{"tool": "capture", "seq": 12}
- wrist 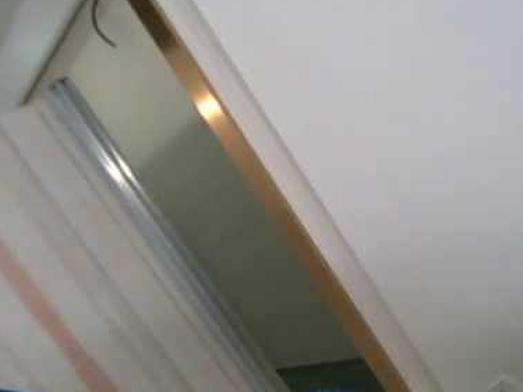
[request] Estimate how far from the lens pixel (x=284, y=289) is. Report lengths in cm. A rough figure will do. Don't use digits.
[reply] Three hundred forty-one centimetres.
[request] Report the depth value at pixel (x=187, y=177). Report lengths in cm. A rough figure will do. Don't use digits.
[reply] Three hundred forty-one centimetres.
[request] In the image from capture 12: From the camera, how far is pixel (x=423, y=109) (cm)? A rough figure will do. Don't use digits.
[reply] Sixty-eight centimetres.
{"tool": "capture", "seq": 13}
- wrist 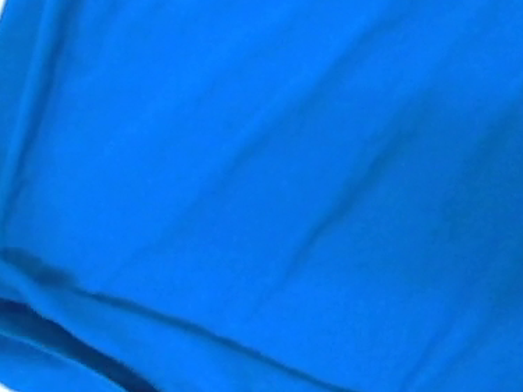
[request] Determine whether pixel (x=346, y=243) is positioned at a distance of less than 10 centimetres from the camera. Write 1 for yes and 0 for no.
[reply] 0
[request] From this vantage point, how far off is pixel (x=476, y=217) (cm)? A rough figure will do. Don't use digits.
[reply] Twenty-five centimetres.
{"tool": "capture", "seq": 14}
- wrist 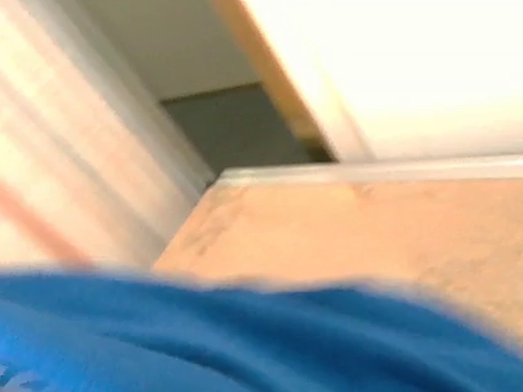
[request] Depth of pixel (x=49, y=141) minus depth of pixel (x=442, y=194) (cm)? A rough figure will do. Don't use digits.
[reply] Nineteen centimetres.
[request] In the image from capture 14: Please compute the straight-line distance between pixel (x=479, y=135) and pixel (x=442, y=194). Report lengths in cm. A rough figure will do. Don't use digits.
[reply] Thirteen centimetres.
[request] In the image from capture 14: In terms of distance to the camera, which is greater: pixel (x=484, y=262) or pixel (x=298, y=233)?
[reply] Pixel (x=298, y=233).
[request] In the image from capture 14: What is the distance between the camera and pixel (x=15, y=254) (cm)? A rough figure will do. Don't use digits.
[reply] Seventy-eight centimetres.
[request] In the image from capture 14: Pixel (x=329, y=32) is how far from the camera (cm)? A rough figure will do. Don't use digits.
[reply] Seventy-one centimetres.
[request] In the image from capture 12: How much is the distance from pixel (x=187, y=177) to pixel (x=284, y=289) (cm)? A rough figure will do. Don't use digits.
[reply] Ninety-one centimetres.
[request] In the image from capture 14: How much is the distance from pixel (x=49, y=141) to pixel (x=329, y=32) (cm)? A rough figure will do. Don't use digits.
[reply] Forty-two centimetres.
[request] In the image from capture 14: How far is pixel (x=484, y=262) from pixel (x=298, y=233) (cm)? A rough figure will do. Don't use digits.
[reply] Twenty-six centimetres.
